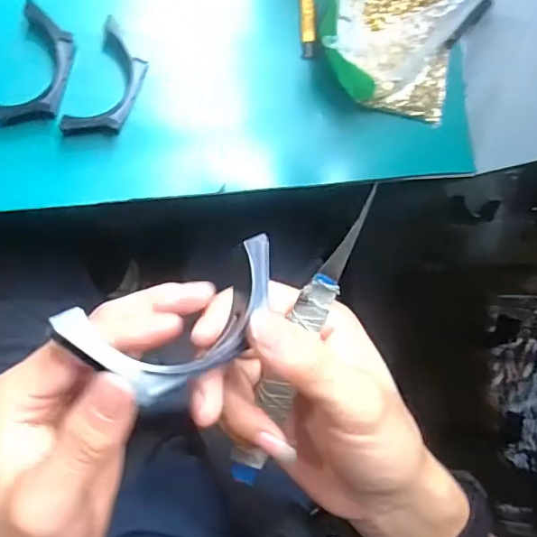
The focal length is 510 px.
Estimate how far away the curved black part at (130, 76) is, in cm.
38.2
